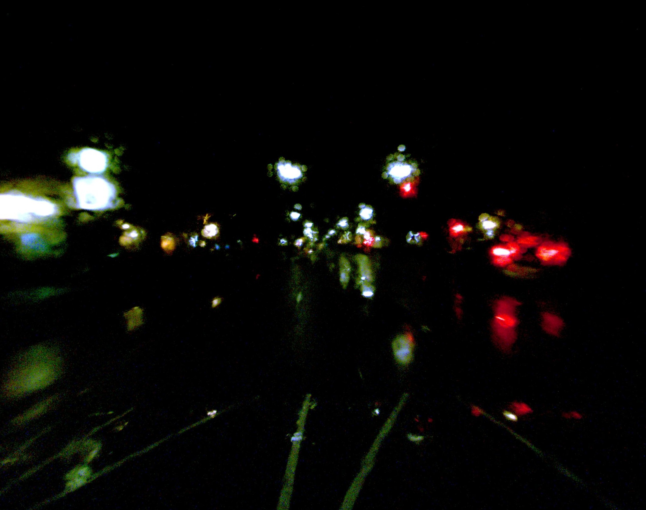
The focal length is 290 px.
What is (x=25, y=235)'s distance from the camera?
13323 millimetres

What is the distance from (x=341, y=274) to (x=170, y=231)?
14.9 metres

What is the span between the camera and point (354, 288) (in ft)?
36.5

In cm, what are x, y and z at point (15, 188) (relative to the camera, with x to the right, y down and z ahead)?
(-1219, -265, 1089)

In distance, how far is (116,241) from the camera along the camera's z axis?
16.9 meters

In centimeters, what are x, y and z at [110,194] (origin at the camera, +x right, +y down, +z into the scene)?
(-769, -219, 1011)

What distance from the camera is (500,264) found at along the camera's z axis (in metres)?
10.3

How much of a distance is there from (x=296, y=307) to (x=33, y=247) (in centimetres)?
1471

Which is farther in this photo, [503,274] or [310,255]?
[310,255]

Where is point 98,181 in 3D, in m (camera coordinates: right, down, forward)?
(-7.85, -2.57, 9.73)

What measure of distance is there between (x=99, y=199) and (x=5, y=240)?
15.3ft

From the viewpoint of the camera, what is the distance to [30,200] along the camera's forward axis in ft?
37.9

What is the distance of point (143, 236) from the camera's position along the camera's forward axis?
1946 centimetres

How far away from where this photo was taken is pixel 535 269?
390 inches

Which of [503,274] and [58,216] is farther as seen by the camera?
[58,216]

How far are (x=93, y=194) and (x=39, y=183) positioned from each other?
13.0 ft

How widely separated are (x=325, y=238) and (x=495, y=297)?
92.2 ft

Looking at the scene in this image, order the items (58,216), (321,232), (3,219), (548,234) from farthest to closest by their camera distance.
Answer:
(321,232)
(548,234)
(58,216)
(3,219)

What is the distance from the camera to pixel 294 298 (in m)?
9.46

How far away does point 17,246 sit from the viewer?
36.1ft

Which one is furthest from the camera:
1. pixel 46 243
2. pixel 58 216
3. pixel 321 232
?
pixel 321 232

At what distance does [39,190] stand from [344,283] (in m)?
13.3
